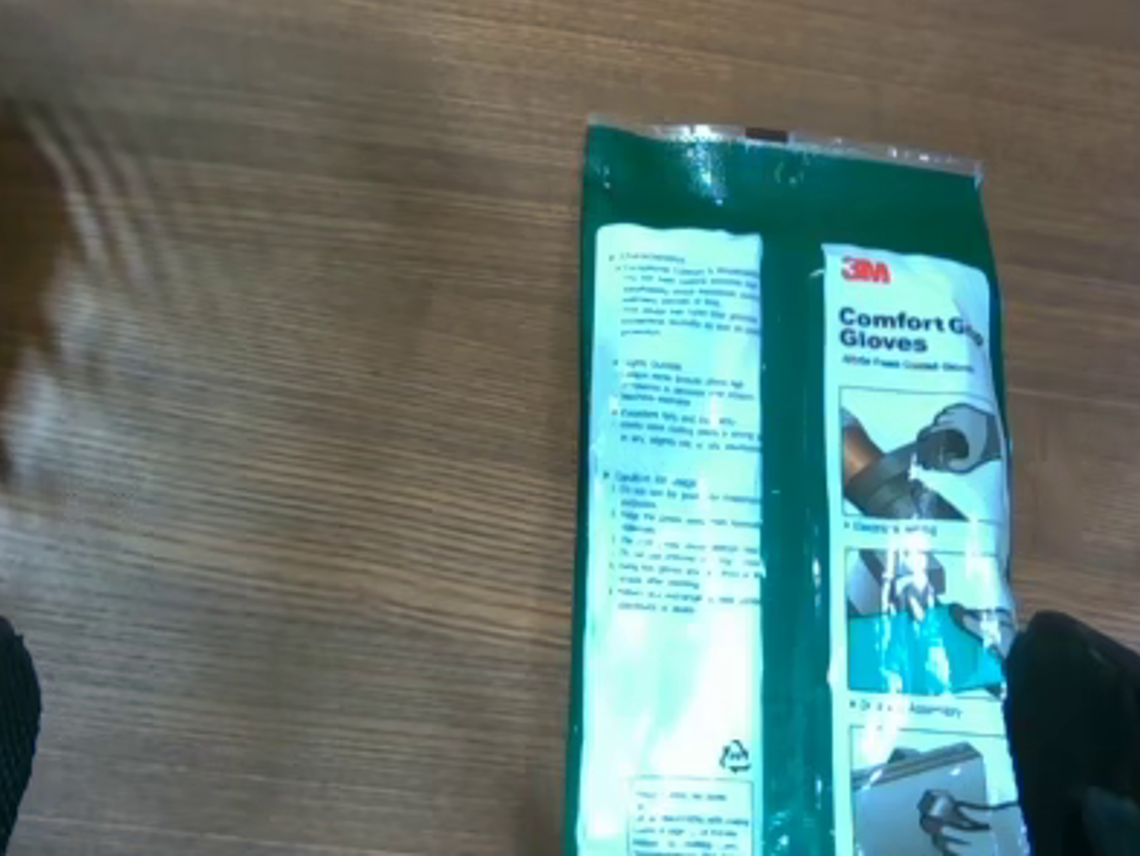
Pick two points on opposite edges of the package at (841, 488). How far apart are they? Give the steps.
Real span ≈ 12.5 cm
Opposite edges: (581, 488), (1008, 488)
Span in the image = 1008 - 581 = 427 px
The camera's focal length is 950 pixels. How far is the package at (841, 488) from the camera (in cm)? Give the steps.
Depth = focal length · real span / span in the image = 950 · 12.5 / 427 = 27.8 cm
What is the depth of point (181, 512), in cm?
26.3
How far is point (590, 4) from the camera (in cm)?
33.6
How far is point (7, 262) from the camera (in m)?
0.281
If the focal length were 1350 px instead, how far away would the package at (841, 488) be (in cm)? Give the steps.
Depth = focal length · real span / span in the image = 1350 · 12.5 / 427 = 39.5 cm
